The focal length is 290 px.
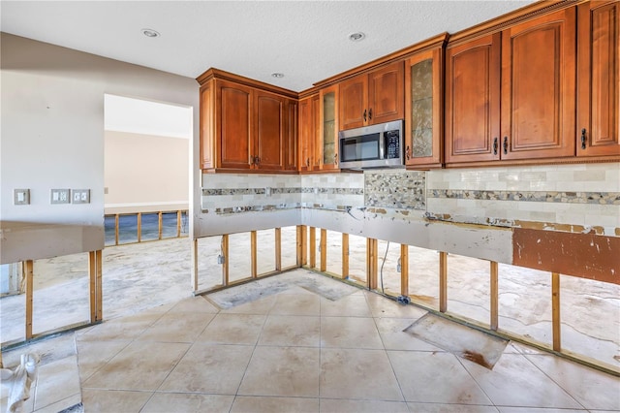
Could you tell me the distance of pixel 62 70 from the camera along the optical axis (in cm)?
242

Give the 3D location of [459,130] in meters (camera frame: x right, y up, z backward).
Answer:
(1.19, 0.60, -2.28)

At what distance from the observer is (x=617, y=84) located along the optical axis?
5.35 feet

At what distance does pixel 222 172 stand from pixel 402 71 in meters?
2.06

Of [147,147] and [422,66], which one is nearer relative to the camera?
[422,66]

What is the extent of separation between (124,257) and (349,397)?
506 centimetres

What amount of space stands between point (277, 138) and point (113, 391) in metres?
2.76

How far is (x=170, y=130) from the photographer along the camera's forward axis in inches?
276

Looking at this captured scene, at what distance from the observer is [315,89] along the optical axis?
3.43 meters

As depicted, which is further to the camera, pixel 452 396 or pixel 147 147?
pixel 147 147

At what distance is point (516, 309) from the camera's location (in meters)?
3.04

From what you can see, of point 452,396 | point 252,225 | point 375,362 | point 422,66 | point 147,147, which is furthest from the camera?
point 147,147

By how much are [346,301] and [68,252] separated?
2.64 m

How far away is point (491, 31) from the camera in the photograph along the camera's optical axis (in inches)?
82.7

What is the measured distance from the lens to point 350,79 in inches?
118

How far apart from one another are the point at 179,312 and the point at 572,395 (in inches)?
121

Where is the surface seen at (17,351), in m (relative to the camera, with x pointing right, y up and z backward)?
(-2.27, -1.13, -2.24)

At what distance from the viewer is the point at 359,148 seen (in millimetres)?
2928

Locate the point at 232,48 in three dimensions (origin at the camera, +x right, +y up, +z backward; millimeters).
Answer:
(-664, 1357, -2479)

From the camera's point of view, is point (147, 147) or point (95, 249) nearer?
point (95, 249)

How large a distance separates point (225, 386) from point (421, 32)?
289cm

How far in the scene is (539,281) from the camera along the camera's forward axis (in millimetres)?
3943

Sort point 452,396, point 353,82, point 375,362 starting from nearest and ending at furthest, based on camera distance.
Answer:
point 452,396 < point 375,362 < point 353,82
